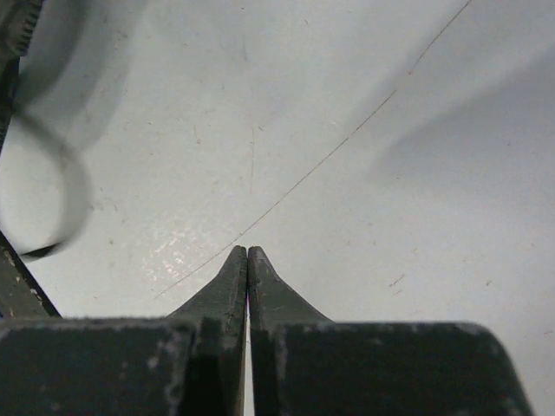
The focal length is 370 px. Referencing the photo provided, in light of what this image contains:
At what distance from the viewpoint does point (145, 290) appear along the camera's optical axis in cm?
24.5

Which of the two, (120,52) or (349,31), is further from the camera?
(120,52)

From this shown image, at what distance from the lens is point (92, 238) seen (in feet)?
0.820

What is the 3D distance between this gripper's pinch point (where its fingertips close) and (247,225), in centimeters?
5.8

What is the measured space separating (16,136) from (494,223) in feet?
0.978

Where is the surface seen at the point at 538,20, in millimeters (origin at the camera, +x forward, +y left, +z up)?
(144, -96, 69)

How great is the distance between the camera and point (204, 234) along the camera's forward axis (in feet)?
0.714

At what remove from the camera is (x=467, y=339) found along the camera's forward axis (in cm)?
3.4

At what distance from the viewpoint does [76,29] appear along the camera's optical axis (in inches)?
8.38

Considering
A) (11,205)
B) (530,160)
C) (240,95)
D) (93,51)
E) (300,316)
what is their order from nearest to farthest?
(300,316), (530,160), (240,95), (93,51), (11,205)

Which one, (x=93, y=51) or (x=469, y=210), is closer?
(x=469, y=210)

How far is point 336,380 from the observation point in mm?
31

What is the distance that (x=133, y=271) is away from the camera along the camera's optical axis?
9.61 inches

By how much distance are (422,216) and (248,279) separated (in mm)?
102

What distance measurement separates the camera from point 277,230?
201 mm

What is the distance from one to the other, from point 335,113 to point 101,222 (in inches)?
6.65

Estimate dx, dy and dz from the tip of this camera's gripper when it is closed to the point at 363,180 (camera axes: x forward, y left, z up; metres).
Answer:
(0.031, -0.053, 0.031)

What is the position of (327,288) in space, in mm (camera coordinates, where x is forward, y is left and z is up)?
(199, -26, -42)

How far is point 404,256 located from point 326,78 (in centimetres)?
9.1

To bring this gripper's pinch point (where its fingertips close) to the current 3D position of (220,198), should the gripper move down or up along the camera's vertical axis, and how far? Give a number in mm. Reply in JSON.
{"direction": "up", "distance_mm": 23}

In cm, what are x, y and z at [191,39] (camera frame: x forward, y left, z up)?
(19.1, 4.5, 8.8)

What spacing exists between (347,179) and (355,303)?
0.065 meters

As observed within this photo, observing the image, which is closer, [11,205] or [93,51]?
[93,51]

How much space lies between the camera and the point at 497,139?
0.519ft

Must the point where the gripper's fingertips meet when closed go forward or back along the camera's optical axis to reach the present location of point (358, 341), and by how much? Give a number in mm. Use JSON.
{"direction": "back", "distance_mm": 116}

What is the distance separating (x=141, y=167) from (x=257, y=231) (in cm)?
8.2

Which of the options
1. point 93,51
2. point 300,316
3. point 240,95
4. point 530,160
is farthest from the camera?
point 93,51
